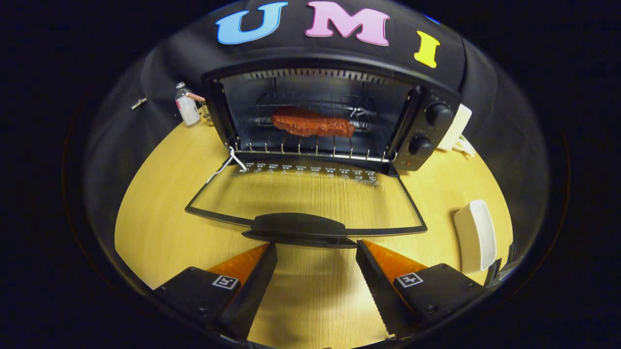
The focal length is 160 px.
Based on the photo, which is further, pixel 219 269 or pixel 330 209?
pixel 330 209

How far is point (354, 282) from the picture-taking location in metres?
0.15

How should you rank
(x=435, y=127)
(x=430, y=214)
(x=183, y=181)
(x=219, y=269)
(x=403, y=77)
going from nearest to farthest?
1. (x=219, y=269)
2. (x=403, y=77)
3. (x=435, y=127)
4. (x=430, y=214)
5. (x=183, y=181)

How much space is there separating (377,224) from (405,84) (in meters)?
0.21

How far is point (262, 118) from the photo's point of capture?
273 mm

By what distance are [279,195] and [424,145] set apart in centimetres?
23.1

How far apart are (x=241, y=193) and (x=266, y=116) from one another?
6.67 inches

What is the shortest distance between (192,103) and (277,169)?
411mm

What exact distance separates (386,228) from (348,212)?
63 mm

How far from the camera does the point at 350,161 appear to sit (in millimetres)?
247

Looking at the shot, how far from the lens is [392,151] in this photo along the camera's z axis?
0.22 meters

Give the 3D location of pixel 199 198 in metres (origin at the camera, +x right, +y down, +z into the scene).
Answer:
(-0.206, 0.035, 0.226)

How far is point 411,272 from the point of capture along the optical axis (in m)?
0.07

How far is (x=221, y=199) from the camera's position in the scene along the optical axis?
227mm

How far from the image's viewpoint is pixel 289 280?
0.507ft

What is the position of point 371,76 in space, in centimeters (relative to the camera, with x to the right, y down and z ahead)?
(6.1, -13.0, 12.9)

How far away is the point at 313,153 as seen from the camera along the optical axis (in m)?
0.25

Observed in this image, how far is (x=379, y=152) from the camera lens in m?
0.24

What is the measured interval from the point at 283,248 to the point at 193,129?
1.664ft

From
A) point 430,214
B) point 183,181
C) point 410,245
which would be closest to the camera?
point 410,245

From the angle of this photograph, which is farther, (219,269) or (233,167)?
(233,167)

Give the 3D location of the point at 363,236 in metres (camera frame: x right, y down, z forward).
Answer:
(0.065, 0.086, 0.194)
